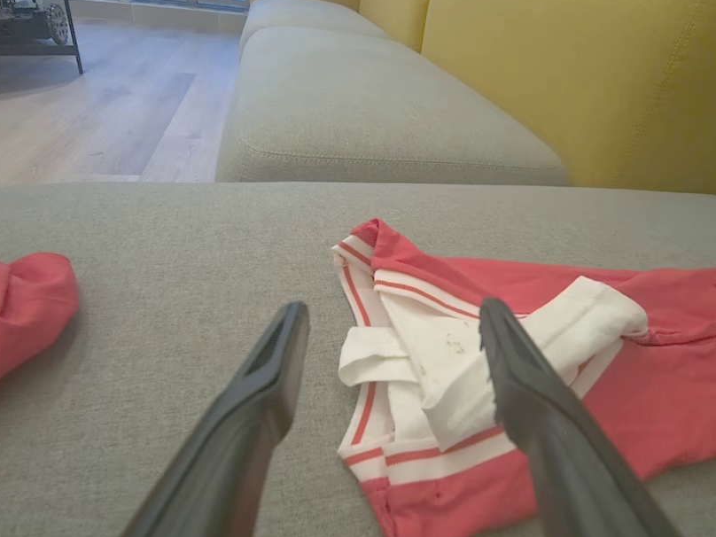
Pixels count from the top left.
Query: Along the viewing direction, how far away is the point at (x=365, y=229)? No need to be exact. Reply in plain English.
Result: In this image, the depth of the point at (x=365, y=229) is roughly 27 centimetres.
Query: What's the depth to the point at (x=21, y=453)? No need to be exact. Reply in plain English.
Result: The camera sees the point at (x=21, y=453) at a depth of 18 centimetres.
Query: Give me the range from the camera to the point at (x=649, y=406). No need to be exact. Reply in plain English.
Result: The z-distance from the camera to the point at (x=649, y=406) is 21 centimetres.
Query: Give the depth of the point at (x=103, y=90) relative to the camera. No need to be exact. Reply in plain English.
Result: The depth at the point at (x=103, y=90) is 183 centimetres.
